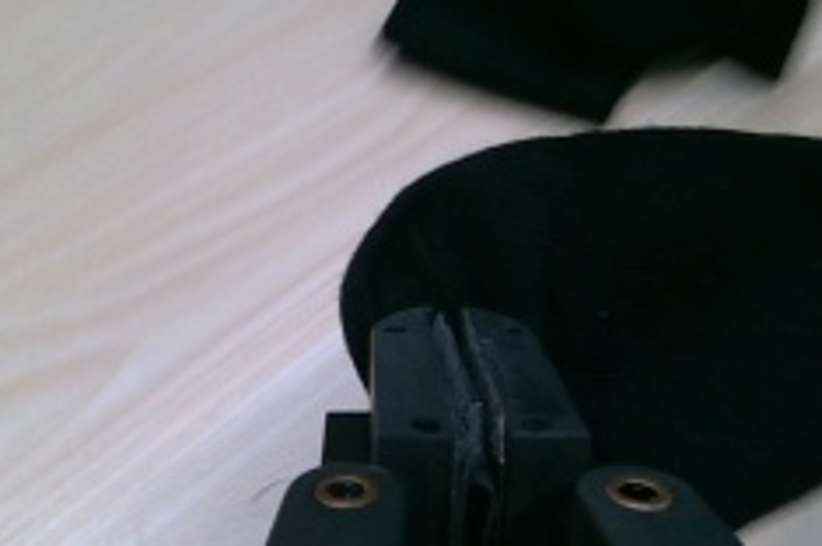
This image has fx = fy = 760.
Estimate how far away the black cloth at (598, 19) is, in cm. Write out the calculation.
Real size ≈ 13.6 cm
Edges: (390, 19), (802, 19)
Size in the image = 802 - 390 = 412 px
Depth = focal length · real size / size in the image = 760 · 13.6 / 412 = 25.1 cm
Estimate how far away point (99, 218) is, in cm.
23.9
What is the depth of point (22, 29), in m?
0.294
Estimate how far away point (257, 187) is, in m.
0.245
